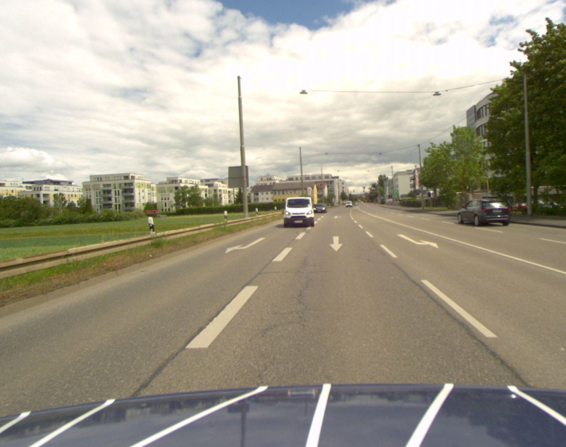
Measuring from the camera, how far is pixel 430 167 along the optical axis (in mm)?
45959

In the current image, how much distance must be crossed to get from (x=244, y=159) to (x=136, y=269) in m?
16.4

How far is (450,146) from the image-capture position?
42.4 meters

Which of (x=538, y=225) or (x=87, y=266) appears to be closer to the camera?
(x=87, y=266)

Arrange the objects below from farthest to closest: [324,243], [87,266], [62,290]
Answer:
[324,243] > [87,266] > [62,290]

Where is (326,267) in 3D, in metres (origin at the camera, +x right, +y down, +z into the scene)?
(1.16, 1.12, 9.29)

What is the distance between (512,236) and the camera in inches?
563

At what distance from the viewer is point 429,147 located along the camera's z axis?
43214mm

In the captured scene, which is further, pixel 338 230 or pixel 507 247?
pixel 338 230

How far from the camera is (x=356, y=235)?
17.4 m

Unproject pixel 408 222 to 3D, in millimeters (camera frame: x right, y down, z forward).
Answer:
(9026, -49, 24797)

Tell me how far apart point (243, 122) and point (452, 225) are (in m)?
15.3

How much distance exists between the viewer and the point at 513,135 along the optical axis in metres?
26.9

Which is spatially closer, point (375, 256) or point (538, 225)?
point (375, 256)

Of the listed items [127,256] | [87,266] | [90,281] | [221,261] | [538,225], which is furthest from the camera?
[538,225]

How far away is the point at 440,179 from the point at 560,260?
36618 mm

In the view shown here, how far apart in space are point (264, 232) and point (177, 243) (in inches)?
335

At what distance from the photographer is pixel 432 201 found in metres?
69.1

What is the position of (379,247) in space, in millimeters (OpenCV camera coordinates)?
(3474, 859, 12474)

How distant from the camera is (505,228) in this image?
1759cm

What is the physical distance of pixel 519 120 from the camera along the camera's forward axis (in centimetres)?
2585

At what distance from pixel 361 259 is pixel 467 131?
3717 centimetres

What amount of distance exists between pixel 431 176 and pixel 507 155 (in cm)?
1361
